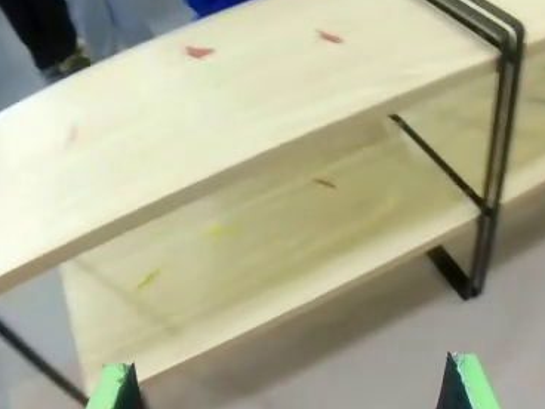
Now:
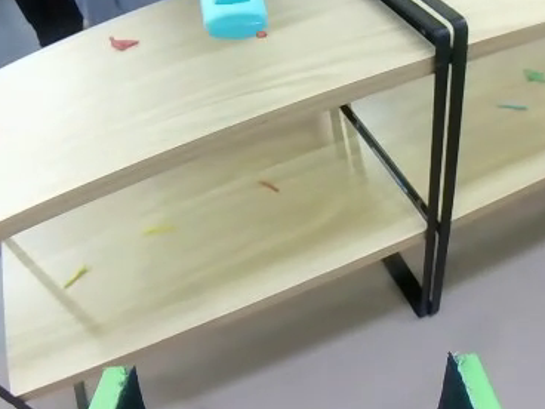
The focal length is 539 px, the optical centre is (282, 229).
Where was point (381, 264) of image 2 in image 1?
[427, 254]
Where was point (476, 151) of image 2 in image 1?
hidden
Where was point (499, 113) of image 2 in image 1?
[529, 107]
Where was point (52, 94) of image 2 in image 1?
[133, 100]
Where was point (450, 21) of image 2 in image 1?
[511, 25]
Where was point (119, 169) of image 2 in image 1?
[228, 166]
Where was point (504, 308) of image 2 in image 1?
[541, 288]
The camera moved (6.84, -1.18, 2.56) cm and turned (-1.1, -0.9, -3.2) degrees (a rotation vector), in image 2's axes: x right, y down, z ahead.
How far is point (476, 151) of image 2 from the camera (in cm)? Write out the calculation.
In image 1: hidden, so can't triangulate
Depth ≈ 50.1 cm
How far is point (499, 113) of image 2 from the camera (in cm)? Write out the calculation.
In image 1: (529, 107)
Lens distortion: too large to triangulate
Depth ≈ 52.8 cm
